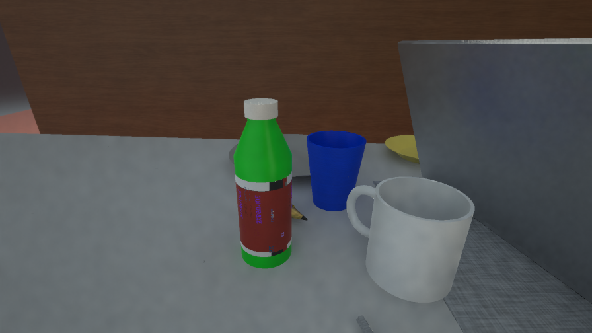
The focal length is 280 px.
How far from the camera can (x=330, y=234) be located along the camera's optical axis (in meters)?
0.346

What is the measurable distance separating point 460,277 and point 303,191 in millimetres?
235

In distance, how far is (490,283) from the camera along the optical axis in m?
0.276

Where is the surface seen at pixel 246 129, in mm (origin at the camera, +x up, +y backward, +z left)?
(33, -255, 45)

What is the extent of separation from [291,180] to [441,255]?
0.472ft

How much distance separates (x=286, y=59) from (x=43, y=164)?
58.7 centimetres

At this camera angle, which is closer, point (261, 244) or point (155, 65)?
point (261, 244)

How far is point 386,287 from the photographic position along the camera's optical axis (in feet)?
0.870

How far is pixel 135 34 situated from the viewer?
781mm

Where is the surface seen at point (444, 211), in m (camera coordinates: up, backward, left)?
(-0.045, -0.286, -0.149)

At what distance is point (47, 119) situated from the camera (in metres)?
0.896

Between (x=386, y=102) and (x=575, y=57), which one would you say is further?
(x=386, y=102)

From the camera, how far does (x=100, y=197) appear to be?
0.425 metres

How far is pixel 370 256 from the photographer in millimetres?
280

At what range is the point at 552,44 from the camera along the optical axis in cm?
19.8

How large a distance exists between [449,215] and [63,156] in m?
0.687
